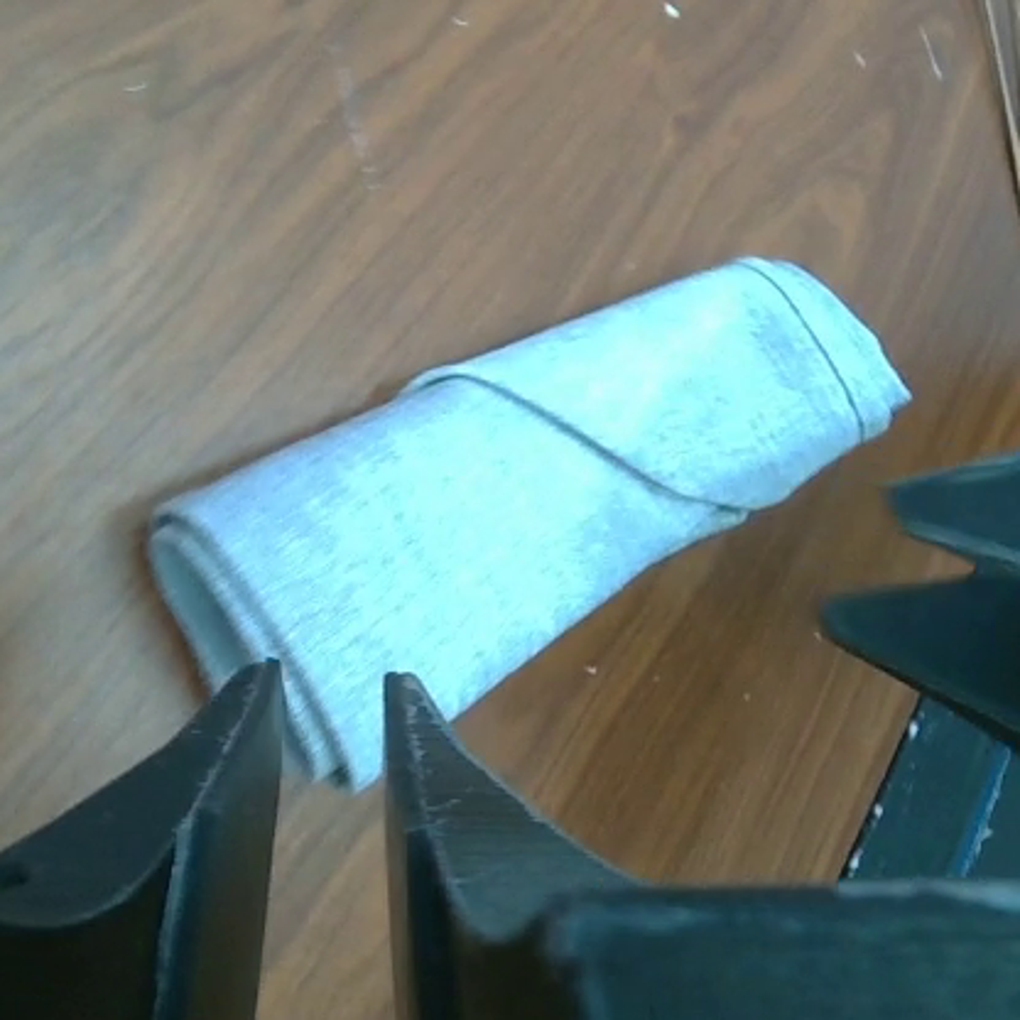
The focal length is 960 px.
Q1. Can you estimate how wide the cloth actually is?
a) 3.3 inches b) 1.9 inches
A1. a

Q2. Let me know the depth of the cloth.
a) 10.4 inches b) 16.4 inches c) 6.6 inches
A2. a

